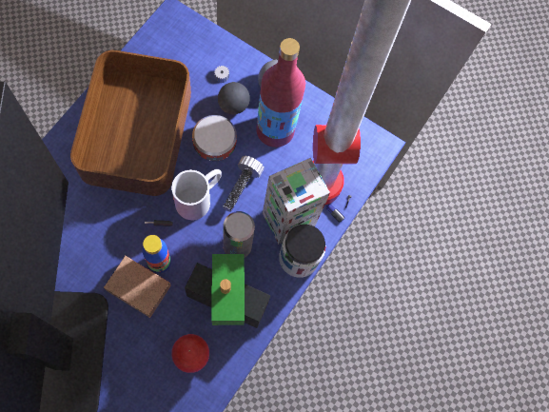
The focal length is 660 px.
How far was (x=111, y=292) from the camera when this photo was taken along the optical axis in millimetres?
1162

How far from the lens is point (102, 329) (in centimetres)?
115.7

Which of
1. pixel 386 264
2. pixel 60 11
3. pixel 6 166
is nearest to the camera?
pixel 6 166

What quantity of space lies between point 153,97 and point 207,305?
43.3 centimetres

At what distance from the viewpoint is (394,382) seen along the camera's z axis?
1.823 m

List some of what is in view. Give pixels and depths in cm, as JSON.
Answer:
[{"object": "jar", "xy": [302, 250], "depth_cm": 112.9}, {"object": "bottle", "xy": [281, 97], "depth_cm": 111.9}, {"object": "mug", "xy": [193, 191], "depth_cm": 125.7}]

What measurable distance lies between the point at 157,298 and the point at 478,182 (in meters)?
1.213

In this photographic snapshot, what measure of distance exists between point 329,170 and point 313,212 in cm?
7.7

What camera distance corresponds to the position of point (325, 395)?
1.799m

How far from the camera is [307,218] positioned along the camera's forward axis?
45.66 inches

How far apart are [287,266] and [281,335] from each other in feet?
2.314

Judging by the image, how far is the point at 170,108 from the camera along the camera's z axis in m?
1.310

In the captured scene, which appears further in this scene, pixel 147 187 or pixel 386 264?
pixel 386 264

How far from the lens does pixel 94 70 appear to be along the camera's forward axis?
1243 mm

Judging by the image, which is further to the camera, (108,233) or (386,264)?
(386,264)

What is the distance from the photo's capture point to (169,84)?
1.327 m

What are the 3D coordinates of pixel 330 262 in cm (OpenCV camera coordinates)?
(16.0, 16.1, 191.7)

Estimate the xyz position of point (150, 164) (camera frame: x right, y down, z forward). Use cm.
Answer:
(-23.8, -8.1, 127.0)
